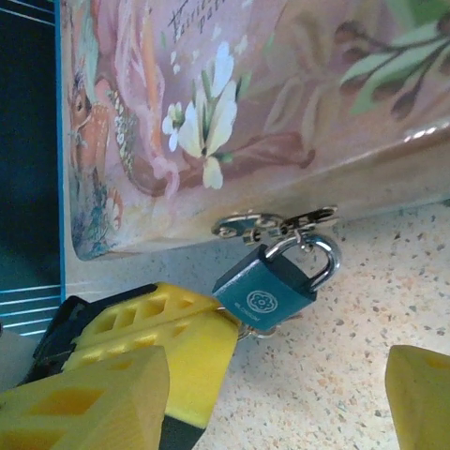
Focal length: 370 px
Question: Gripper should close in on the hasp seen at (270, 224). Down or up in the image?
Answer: Up.

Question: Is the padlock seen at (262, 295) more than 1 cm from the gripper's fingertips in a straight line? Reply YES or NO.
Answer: YES.

